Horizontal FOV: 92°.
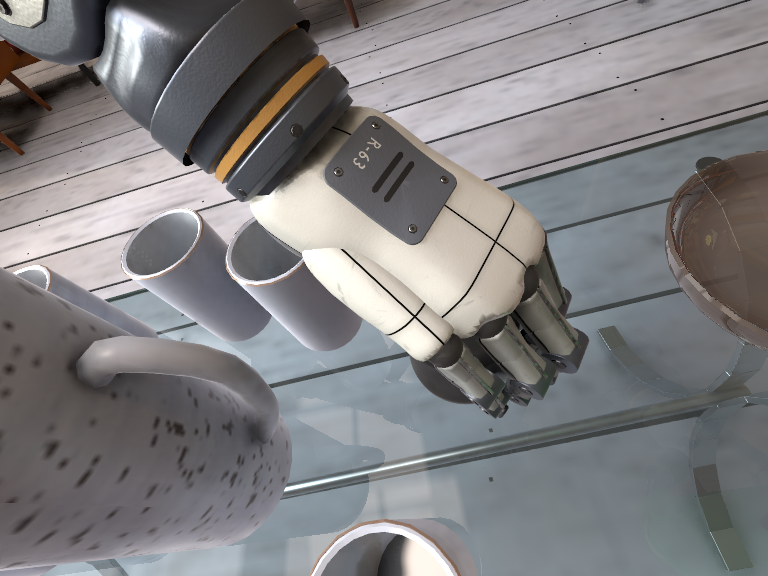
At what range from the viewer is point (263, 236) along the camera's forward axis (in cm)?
27.6

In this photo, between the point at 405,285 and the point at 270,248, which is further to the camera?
the point at 270,248

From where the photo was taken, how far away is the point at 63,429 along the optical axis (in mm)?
126

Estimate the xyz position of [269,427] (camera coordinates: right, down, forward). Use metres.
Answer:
(-0.069, 0.084, 0.221)

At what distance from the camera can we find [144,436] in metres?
0.16

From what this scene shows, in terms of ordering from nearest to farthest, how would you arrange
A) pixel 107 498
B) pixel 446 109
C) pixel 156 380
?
pixel 107 498 → pixel 156 380 → pixel 446 109

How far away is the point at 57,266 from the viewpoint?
1.12 m

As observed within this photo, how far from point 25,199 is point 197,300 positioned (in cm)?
165.1

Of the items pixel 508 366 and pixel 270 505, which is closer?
pixel 508 366

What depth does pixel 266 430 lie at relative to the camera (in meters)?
0.23

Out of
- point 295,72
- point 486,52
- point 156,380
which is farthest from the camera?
point 486,52

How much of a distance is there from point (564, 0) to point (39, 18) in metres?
1.63

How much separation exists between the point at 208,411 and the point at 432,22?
1609 mm

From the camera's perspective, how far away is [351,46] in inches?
55.97

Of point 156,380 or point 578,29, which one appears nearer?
point 156,380

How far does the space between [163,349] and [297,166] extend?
0.09 meters

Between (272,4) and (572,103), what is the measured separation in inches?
43.38

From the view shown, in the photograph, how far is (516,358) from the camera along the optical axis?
5.74 inches

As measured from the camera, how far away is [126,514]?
0.513 feet

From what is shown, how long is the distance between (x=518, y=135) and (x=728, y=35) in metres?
0.63

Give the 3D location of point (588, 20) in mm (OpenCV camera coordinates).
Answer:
(643, -842, 1156)

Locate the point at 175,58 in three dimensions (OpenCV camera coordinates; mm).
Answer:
(-56, -62, 99)

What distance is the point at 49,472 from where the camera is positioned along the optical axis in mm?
124
